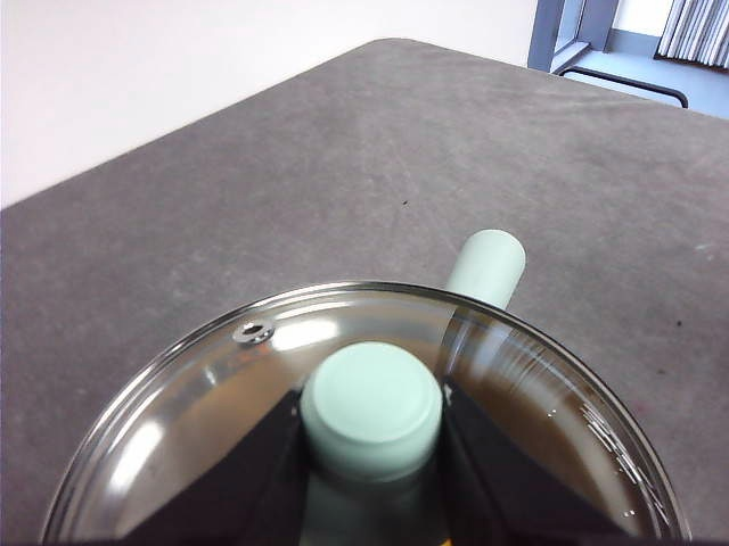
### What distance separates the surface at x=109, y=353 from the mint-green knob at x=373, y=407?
about 30 centimeters

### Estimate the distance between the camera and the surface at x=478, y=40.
about 113 centimeters

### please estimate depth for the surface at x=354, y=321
about 18 centimeters

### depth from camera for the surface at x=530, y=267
about 42 centimeters

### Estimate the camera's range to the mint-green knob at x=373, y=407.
about 11 centimeters

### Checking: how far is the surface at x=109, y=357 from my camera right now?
about 35 centimeters

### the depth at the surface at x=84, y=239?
about 44 centimeters

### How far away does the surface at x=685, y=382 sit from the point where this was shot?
about 34 centimeters

